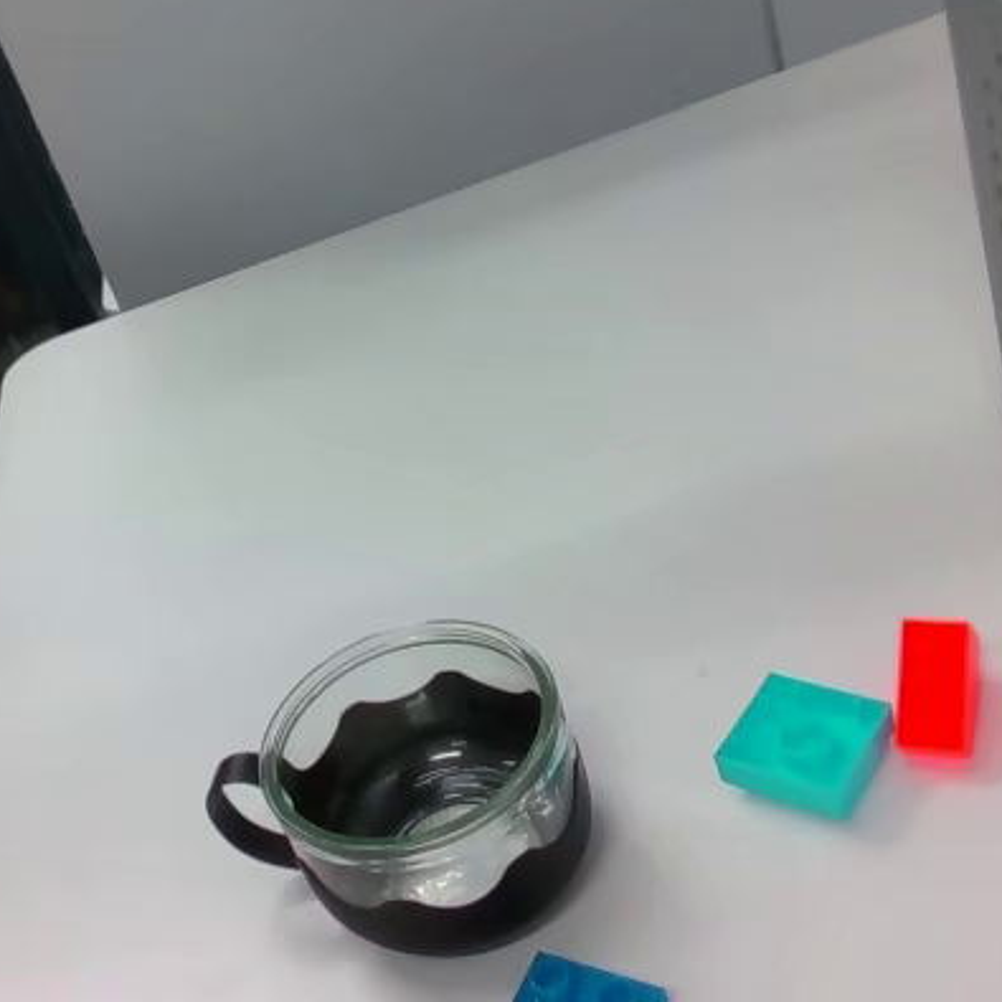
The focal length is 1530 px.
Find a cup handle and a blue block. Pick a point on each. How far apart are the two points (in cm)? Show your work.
Cup handle: at (242, 772), depth: about 38.2 cm
Blue block: at (805, 747), depth: about 37.0 cm
Difference across the image: about 13.5 cm
Depth difference = 38.2 - 37.0 = 1.2 cm
Straight-line distance = sqrt(difference across the image^2 + depth difference^2) = sqrt(13.5^2 + 1.2^2) = 13.6 cm
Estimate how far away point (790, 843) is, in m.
0.362
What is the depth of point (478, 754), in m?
0.399
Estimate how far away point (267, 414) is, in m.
0.613
